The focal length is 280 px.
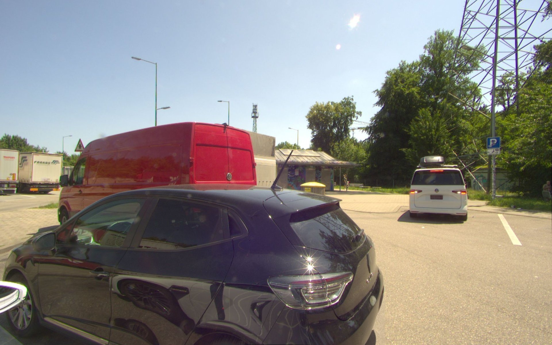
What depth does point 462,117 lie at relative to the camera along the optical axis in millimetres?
49282

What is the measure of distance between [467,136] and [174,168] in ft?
188

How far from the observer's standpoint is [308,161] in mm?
28355

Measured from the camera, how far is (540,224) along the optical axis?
9.53 m

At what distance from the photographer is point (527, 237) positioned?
7.24m

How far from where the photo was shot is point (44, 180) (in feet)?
91.9

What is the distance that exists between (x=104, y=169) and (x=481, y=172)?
43.3 metres

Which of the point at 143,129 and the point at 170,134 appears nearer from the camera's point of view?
the point at 170,134

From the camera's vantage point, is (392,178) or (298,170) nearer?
(298,170)

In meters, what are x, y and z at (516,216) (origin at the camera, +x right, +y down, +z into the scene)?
(9.84, 1.50, 11.57)

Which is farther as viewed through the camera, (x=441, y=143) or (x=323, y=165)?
(x=441, y=143)

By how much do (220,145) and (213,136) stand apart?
0.77 ft

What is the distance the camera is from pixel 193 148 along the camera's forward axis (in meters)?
4.95

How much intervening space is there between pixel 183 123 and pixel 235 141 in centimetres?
108

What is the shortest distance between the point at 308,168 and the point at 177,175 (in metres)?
25.5

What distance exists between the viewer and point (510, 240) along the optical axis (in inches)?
273

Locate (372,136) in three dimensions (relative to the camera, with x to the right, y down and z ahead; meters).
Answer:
(18.78, -7.69, 55.03)

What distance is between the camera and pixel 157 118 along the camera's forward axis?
27.2 meters

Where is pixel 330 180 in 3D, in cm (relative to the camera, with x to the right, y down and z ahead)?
(581, 33, 3045)

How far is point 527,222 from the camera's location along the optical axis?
32.1ft

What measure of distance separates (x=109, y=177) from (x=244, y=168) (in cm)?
327

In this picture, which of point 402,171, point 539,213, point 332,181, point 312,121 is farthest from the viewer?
point 312,121

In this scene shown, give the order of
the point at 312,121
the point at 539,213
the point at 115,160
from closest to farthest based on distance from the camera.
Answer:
the point at 115,160, the point at 539,213, the point at 312,121
